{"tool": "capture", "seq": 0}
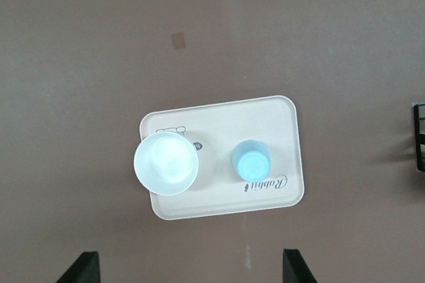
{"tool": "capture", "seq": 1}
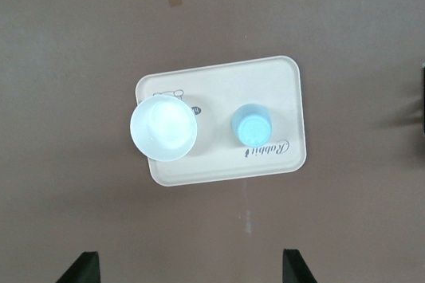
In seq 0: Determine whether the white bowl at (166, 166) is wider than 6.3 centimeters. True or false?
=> true
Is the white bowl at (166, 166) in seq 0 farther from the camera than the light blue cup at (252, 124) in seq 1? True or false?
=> true
